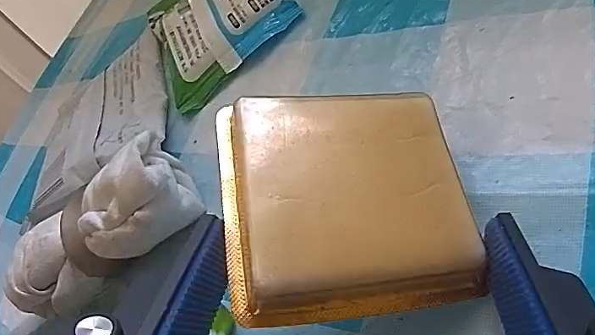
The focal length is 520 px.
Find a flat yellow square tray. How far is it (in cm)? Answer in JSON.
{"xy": [352, 194], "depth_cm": 11.9}
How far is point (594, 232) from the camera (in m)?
0.117
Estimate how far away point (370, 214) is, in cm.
11.6
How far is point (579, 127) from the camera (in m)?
0.138
